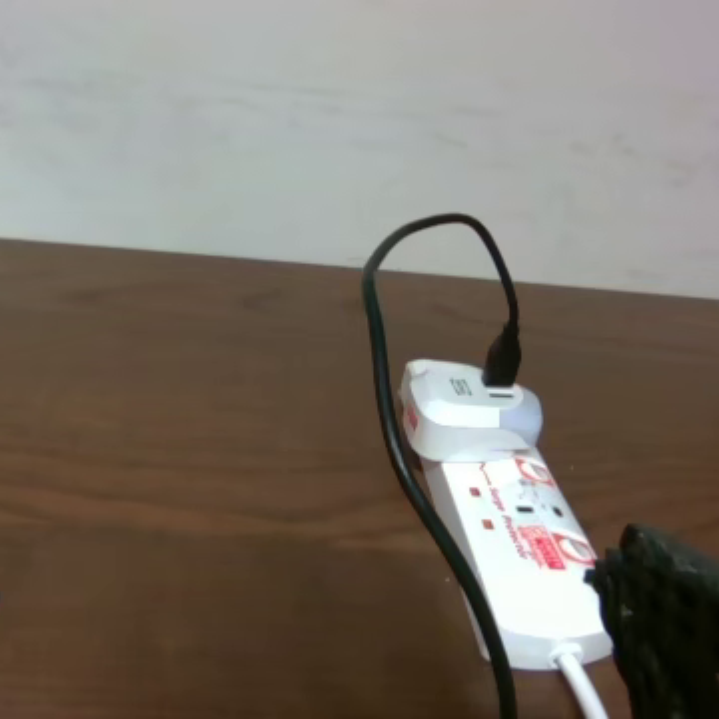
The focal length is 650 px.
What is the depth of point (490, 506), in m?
0.33
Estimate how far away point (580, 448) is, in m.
0.42
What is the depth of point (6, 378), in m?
0.42
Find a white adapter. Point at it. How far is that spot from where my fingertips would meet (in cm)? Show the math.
Where the fingertips would meet: at (268, 594), depth ≈ 9.5 cm
White adapter: at (472, 422), depth ≈ 34.0 cm
Ahead = object depth - fingertip depth = 34.0 - 9.5 = 24.5 cm
Right of the fingertips ≈ 10.6 cm
Down from the fingertips ≈ 0.0 cm
Distance = √(ahead² + right² + down²) = √(24.5² + 10.6² + 0.0²) = 26.7 cm
